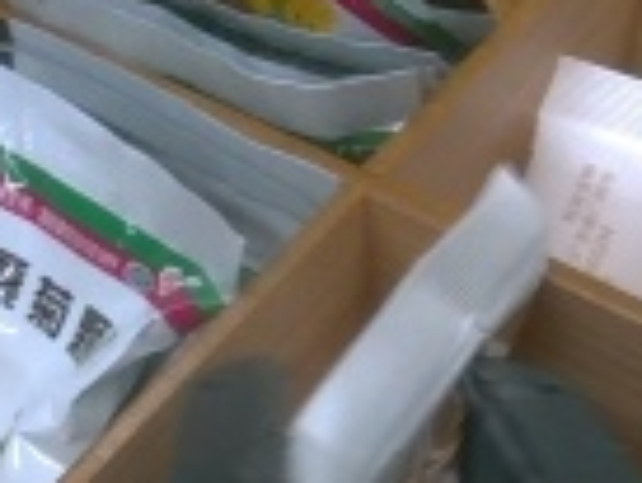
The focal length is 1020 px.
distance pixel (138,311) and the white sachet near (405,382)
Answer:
44 millimeters
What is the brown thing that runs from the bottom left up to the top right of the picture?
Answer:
A wooden divider
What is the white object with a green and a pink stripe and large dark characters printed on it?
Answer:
A packet
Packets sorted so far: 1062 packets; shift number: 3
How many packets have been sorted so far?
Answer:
1062 packets
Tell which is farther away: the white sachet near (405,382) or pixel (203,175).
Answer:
pixel (203,175)
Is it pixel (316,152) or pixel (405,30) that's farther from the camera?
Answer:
pixel (405,30)
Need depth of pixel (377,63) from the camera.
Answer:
132 millimeters
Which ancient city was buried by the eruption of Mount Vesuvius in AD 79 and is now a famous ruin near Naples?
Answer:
Pompeii
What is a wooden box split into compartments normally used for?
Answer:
It is used to store items and keep them sorted into separate sections.
